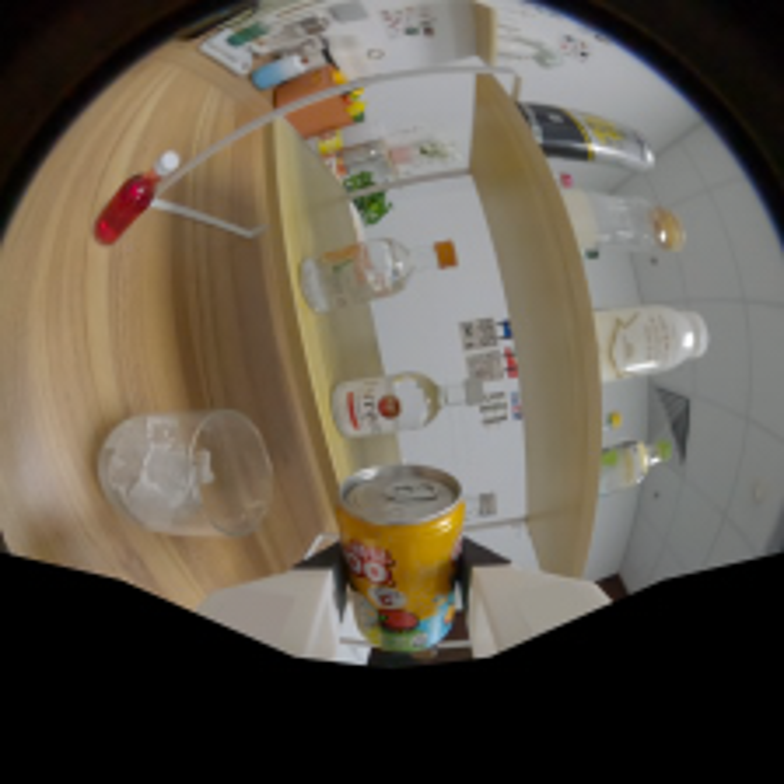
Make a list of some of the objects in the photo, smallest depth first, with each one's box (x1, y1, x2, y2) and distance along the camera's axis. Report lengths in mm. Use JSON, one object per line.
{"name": "ice cube", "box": [144, 444, 192, 494], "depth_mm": 105}
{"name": "ice cube", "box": [126, 476, 172, 528], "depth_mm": 111}
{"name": "ice cube", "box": [147, 416, 178, 448], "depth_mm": 116}
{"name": "clear glass cup", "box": [98, 410, 273, 536], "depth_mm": 153}
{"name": "ice cube", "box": [196, 448, 214, 483], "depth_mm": 168}
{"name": "clear glass bottle", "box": [301, 238, 458, 312], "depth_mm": 170}
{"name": "clear glass bottle", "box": [598, 441, 672, 494], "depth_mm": 171}
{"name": "clear glass bottle", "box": [332, 371, 483, 438], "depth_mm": 188}

